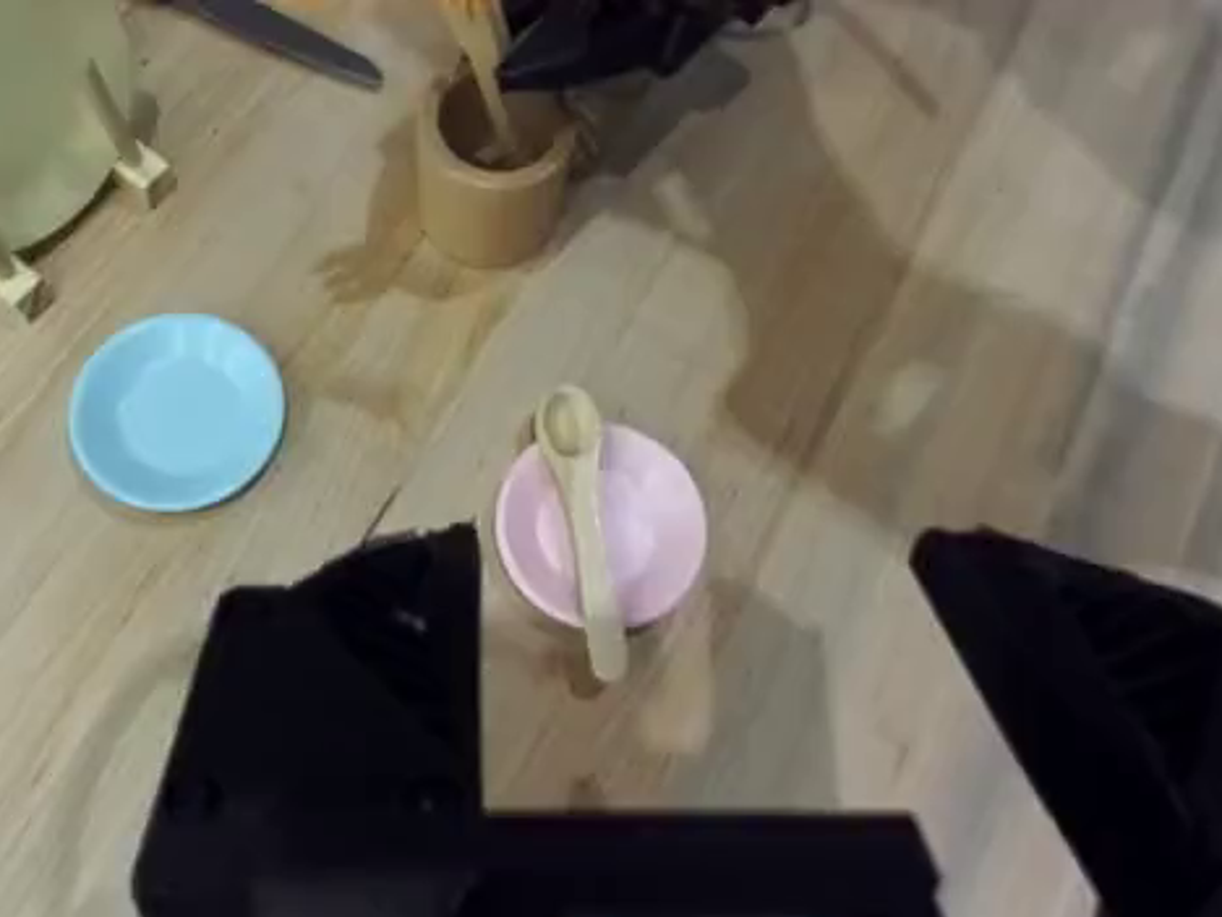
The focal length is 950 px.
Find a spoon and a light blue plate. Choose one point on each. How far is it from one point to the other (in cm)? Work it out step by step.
Spoon: at (570, 419), depth ≈ 36.2 cm
Light blue plate: at (181, 401), depth ≈ 36.4 cm
Gap across the image ≈ 14.9 cm
Depth gap = 36.4 − 36.2 = 0.2 cm
Distance = √(gap across the image² + depth gap²) = √(14.9² + 0.2²) = 14.9 cm
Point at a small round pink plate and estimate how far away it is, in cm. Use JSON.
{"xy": [651, 495], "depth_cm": 36.1}
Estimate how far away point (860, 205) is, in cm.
41.4
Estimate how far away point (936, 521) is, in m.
0.372
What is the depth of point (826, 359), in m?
0.391
